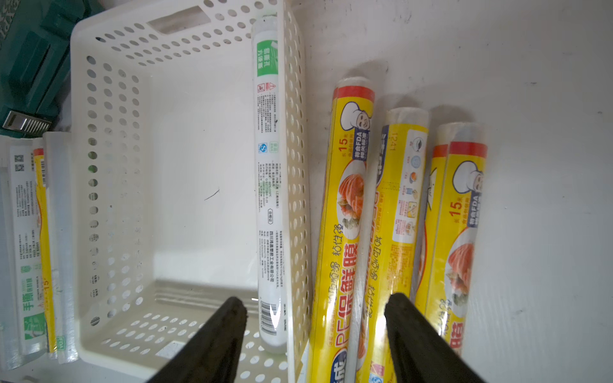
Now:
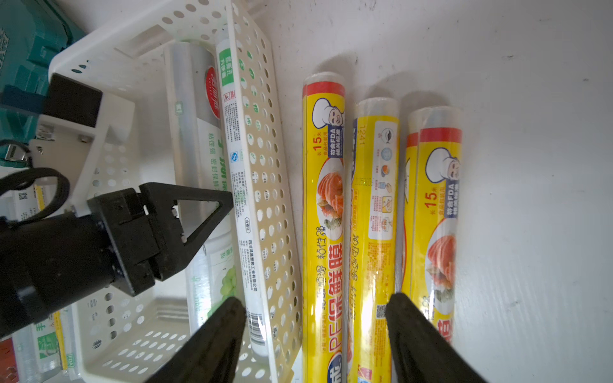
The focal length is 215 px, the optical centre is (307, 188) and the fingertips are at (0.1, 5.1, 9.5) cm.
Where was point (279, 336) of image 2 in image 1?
[294, 327]
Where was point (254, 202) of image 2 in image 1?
[288, 194]
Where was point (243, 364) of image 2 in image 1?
[250, 352]
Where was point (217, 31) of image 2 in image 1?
[256, 21]
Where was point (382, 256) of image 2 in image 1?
[403, 258]
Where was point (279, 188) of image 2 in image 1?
[302, 183]
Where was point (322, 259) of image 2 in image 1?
[337, 256]
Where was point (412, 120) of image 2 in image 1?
[442, 132]
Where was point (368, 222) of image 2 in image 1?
[393, 225]
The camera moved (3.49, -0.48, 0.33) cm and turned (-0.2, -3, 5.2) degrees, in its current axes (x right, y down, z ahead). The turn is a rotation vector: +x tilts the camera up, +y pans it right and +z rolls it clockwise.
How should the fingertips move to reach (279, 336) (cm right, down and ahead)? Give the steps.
Match in image 1: (294, 327)
Lens distortion: small
With the camera's turn undone = (294, 327) rotated by (0.2, 3, -5.2) degrees = (318, 326)
Shift in x = 318 - 279 = 39 px
Pixels from centre = 318 - 307 = 11 px
Depth = (focal length * move right - pixels from centre * move ahead) / shift = (215 * 3.49 - 11 * 0.33) / 39 = (750.35 - 3.63) / 39 = 746.72 / 39 = 19.1 cm
Right of the camera ≈ -2.5 cm
Down from the camera ≈ 12.3 cm
Offset = (right, down, depth) - fingertips = (-2.5, 12.3, 19.1) - (0.1, 5.1, 9.5) = (-2.6, 7.2, 9.6) cm
Between the fingers? no
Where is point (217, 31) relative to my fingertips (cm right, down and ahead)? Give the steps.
Match in image 1: (256, 21)
Lens distortion: small
With the camera's turn undone = (256, 21) rotated by (0.2, 3, -5.2) degrees = (253, 27)
Shift in x = 253 - 217 = 36 px
Pixels from centre = 253 - 307 = -54 px
Depth = (focal length * move right - pixels from centre * move ahead) / shift = (215 * 3.49 - (-54) * 0.33) / 36 = (750.35 - (-17.82)) / 36 = 768.17 / 36 = 21.3 cm
Right of the camera ≈ -8.9 cm
Down from the camera ≈ -14.5 cm
Offset = (right, down, depth) - fingertips = (-8.9, -14.5, 21.3) - (0.1, 5.1, 9.5) = (-9.0, -19.6, 11.8) cm
Between the fingers? no
